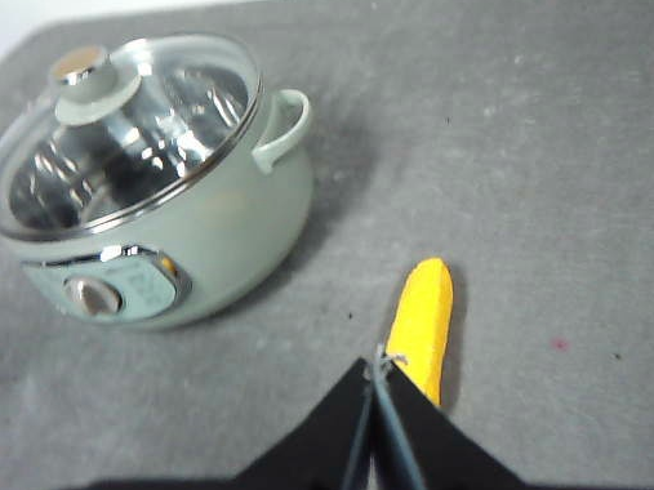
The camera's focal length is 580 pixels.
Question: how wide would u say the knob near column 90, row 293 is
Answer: 1.5 inches.

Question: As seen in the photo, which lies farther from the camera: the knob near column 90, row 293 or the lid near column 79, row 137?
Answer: The lid.

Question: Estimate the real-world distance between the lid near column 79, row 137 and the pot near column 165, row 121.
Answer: 2.9 inches.

